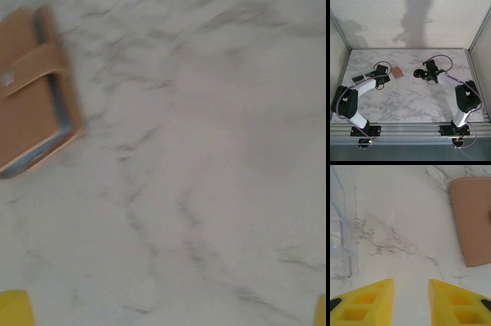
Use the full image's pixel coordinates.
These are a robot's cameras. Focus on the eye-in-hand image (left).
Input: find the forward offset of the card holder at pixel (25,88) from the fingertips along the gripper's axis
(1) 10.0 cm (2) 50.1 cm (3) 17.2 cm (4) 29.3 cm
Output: 3
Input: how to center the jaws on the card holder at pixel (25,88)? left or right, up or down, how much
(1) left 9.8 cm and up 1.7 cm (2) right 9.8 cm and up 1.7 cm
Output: 1
